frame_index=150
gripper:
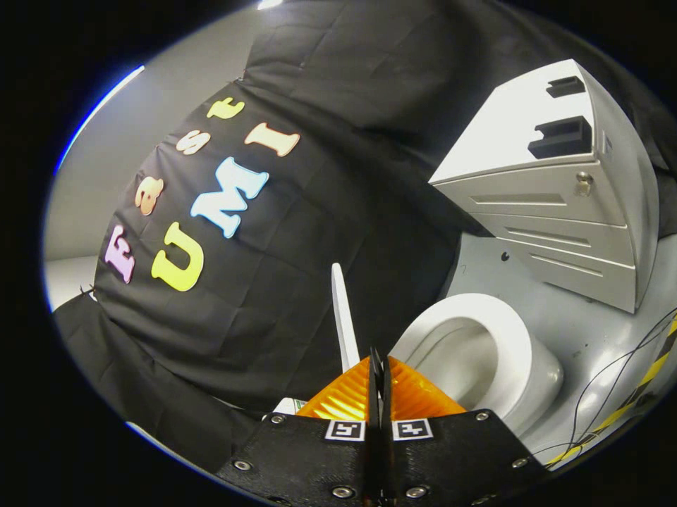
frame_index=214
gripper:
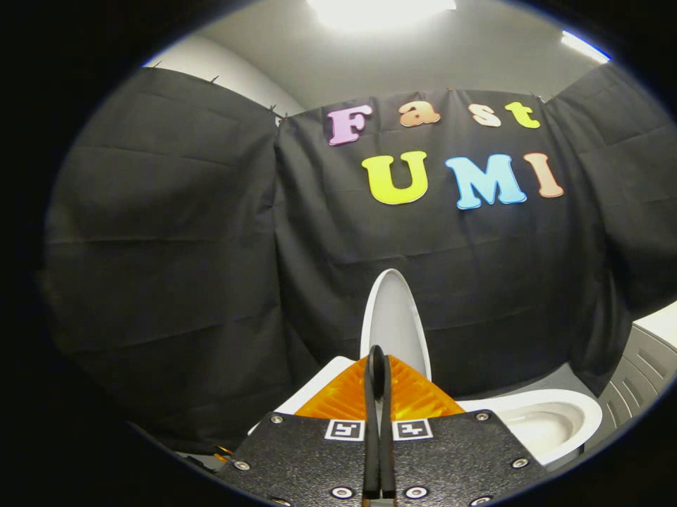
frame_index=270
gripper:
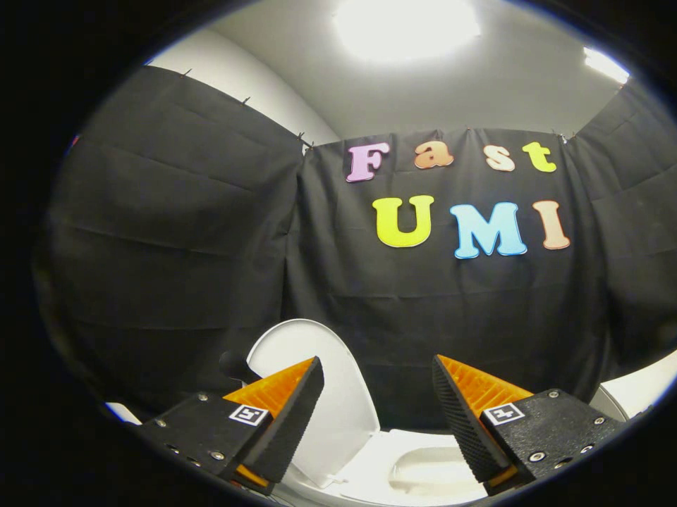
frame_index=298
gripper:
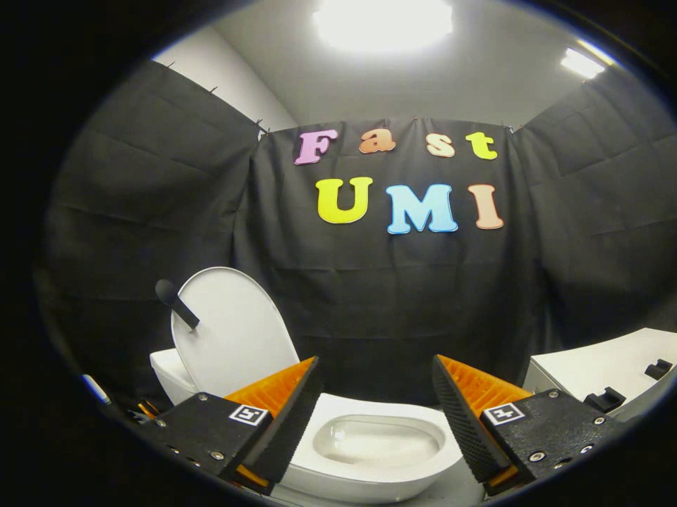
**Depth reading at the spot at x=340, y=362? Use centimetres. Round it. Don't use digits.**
One hundred thirteen centimetres.

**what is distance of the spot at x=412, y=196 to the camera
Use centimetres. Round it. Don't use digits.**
One hundred twenty centimetres.

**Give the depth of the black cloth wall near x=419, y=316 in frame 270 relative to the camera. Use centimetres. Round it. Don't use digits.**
One hundred two centimetres.

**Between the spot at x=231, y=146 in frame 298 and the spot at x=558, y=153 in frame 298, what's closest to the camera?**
The spot at x=558, y=153 in frame 298.

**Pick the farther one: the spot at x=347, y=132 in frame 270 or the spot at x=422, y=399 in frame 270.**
The spot at x=347, y=132 in frame 270.

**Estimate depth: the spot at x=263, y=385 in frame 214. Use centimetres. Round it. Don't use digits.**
Eighty-nine centimetres.

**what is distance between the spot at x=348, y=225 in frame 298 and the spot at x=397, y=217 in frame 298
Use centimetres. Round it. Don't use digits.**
Twenty-seven centimetres.

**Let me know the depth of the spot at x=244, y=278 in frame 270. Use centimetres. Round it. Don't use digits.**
One hundred eleven centimetres.

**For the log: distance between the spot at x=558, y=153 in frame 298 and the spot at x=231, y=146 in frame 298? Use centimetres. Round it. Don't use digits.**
Two hundred eight centimetres.

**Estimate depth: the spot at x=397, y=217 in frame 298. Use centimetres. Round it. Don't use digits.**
One hundred nineteen centimetres.

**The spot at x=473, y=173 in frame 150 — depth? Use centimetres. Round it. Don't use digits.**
Thirty centimetres.

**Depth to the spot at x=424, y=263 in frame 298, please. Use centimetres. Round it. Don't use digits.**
One hundred twelve centimetres.

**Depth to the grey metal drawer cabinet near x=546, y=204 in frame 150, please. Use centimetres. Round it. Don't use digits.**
Twenty-two centimetres.

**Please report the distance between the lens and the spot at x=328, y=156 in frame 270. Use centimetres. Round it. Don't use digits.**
One hundred forty-seven centimetres.

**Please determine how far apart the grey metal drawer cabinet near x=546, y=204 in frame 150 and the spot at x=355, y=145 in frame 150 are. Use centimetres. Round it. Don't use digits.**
One hundred six centimetres.

